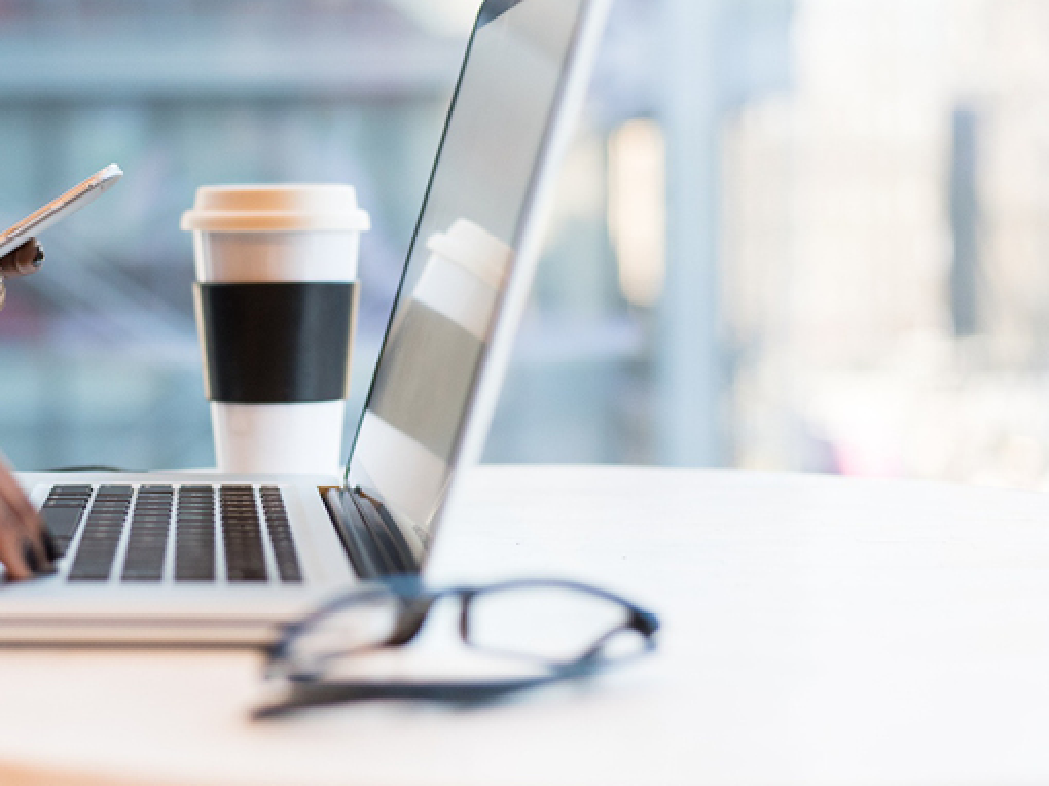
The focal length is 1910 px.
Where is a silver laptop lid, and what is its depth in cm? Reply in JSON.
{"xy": [482, 225], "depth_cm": 65.4}
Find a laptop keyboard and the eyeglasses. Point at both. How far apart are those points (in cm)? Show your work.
Laptop keyboard: pixel (173, 531), depth ≈ 64.3 cm
Eyeglasses: pixel (484, 655), depth ≈ 54.7 cm
Gap in the image plane ≈ 9.7 cm
Depth gap = 64.3 - 54.7 = 9.6 cm
Total distance = √(gap in the image plane² + depth gap²) = √(9.7² + 9.6²) = 13.6 cm
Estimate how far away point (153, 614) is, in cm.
54.8
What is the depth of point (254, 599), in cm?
55.2
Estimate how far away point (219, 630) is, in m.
0.55
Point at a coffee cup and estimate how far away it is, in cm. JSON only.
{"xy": [276, 319], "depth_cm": 89.0}
